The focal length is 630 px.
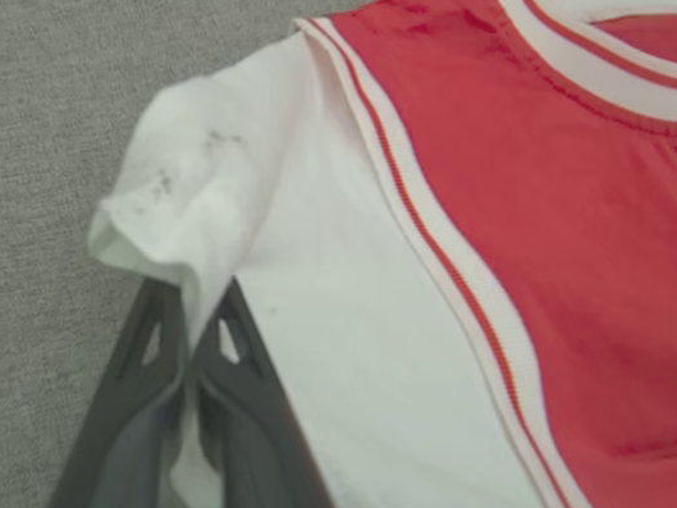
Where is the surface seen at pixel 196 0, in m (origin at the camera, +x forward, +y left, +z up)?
(0.200, 0.045, 0.084)

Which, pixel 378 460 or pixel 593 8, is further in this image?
pixel 593 8

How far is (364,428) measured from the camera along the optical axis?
0.481 feet

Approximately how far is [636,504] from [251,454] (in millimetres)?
135

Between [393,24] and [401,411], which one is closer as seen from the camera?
[401,411]

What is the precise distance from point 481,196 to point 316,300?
0.067m

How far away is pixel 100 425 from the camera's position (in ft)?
0.225

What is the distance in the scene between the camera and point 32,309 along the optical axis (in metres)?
0.146

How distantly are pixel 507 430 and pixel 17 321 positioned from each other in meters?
0.122

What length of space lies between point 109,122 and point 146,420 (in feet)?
0.411

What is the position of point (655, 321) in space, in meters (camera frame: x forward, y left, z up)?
(0.197, -0.083, -0.018)

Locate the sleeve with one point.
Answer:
(243,227)

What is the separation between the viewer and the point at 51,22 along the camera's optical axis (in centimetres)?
17.9

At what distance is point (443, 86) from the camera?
21.2cm

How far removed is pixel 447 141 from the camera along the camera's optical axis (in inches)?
7.99

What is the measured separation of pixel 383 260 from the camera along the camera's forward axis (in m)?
0.174

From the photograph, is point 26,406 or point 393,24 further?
point 393,24

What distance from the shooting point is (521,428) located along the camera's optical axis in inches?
6.58
